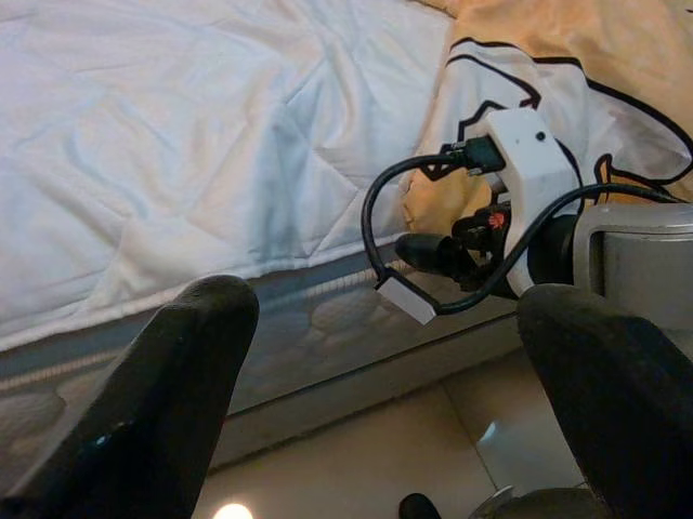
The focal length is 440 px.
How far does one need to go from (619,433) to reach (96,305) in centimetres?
28.2

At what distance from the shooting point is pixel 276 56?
35.0 cm

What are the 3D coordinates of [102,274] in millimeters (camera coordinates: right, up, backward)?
(-153, -8, -268)

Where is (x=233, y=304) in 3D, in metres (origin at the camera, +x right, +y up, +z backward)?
(-0.023, -0.009, -0.087)

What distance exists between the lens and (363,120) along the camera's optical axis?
335 millimetres

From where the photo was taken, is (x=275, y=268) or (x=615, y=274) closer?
(x=615, y=274)

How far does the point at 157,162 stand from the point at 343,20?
21.7 cm

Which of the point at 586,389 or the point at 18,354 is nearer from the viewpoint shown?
the point at 586,389

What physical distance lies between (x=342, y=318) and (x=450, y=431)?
523 mm

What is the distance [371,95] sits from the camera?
34.6cm

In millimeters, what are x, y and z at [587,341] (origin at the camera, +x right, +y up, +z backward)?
(40, -14, -75)

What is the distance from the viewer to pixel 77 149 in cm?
28.8

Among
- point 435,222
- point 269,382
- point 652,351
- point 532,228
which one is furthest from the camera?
point 269,382

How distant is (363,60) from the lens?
36.6 cm

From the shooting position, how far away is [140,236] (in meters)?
0.271

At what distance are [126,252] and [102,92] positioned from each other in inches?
5.22

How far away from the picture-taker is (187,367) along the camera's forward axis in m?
0.067

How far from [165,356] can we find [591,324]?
0.071 metres

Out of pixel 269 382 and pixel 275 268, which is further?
pixel 269 382

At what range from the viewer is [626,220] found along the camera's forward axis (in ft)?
0.646

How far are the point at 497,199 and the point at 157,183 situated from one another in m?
0.216

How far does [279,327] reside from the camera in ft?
1.186

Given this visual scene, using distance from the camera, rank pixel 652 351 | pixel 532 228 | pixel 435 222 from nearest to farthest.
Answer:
pixel 652 351
pixel 532 228
pixel 435 222
